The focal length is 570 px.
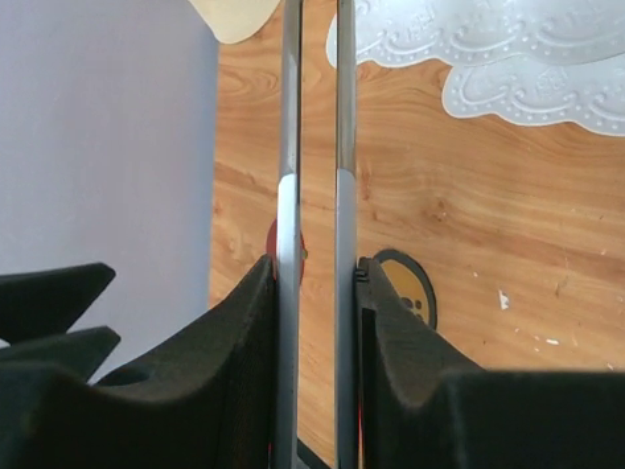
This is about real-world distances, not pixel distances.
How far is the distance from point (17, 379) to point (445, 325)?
16.15 inches

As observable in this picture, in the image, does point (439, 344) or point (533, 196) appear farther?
point (533, 196)

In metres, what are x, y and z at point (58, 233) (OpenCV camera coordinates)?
(-0.306, -0.003, 0.706)

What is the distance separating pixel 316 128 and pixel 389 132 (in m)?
0.11

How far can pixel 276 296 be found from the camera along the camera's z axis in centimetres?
13.1

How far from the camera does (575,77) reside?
311mm

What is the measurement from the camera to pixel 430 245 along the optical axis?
43.4 centimetres

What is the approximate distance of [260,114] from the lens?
25.45 inches

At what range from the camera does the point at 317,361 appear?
0.58 meters

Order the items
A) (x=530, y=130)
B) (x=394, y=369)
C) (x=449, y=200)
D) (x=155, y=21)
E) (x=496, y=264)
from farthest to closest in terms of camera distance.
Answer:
(x=155, y=21) > (x=449, y=200) > (x=496, y=264) > (x=530, y=130) > (x=394, y=369)

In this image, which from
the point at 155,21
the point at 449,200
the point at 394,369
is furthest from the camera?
the point at 155,21

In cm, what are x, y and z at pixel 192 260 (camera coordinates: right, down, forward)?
(-16.7, 3.6, 81.1)

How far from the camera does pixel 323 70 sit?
536 mm

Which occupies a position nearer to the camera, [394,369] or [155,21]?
[394,369]

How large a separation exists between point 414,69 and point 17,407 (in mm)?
433

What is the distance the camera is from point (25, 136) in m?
0.66

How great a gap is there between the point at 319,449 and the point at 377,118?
33.5 cm

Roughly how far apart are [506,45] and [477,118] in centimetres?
18.9

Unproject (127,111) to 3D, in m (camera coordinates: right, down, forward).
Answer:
(-0.232, -0.155, 0.719)

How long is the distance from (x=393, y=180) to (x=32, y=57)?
0.45 metres

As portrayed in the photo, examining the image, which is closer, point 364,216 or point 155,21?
point 364,216

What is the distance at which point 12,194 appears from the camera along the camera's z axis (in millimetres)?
670

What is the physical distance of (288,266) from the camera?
0.13 meters
